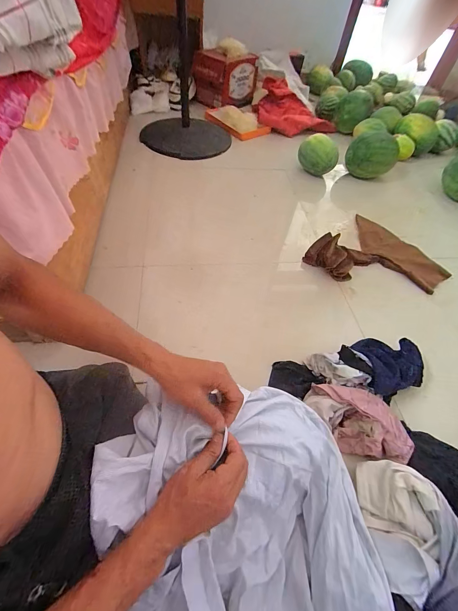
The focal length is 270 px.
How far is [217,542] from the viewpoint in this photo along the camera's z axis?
358 millimetres

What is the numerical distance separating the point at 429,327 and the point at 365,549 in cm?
64.1

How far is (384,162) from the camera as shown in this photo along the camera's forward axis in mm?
1099

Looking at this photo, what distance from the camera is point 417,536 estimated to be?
0.41 meters

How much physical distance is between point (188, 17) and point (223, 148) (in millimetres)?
587

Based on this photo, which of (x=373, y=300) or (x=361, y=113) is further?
(x=361, y=113)

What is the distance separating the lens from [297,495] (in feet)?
1.43

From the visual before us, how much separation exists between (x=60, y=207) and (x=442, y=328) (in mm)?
1015

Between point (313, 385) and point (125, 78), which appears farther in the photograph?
point (125, 78)

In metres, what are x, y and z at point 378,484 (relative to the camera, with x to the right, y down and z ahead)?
(0.261, 0.311, 0.463)

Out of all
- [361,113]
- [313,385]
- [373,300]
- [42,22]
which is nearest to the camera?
[42,22]

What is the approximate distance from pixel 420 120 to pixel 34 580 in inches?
73.76

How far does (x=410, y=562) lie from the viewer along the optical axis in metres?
0.38

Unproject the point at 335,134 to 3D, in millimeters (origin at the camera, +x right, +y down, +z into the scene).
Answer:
(594, -952, 1480)

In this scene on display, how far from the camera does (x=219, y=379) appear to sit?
367mm

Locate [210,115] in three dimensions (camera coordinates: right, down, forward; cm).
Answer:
(-10.1, -105.8, 148.1)

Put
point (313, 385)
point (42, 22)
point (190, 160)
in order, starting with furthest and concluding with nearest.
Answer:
point (190, 160)
point (313, 385)
point (42, 22)

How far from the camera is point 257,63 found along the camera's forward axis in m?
1.48

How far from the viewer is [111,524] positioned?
0.929 feet

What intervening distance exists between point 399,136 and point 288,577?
1.69 m

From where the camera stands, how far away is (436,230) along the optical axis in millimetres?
1092

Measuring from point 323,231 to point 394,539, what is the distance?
34.57 inches

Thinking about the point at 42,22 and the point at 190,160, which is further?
the point at 190,160
